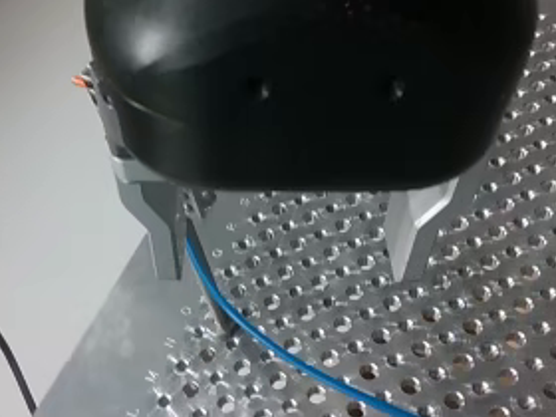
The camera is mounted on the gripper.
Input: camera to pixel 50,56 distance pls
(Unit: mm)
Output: 1674 millimeters
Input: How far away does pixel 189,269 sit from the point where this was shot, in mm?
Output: 343 millimeters
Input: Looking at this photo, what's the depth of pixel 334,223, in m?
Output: 0.351 meters
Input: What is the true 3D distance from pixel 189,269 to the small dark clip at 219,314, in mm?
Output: 46 millimeters
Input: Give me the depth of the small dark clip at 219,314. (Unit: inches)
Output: 12.1 inches
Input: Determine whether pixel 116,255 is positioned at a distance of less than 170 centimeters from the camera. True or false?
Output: True
